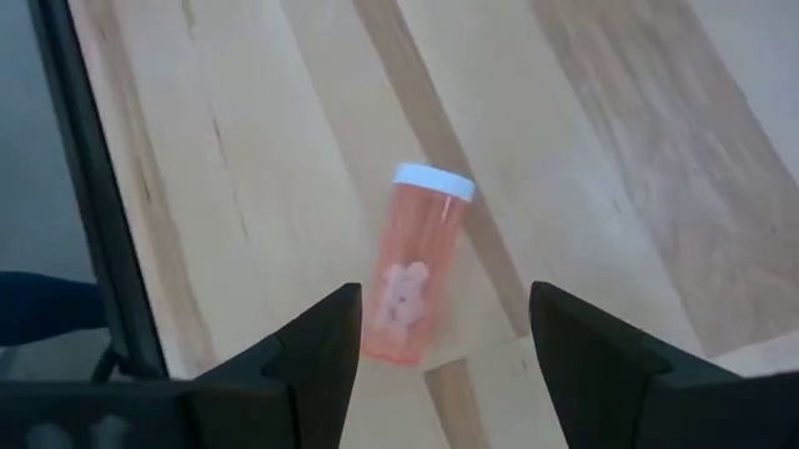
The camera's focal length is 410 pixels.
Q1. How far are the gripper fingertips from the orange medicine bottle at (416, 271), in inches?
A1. Around 1.5 inches.

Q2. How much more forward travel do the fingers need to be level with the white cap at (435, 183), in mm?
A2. Around 42 millimeters.

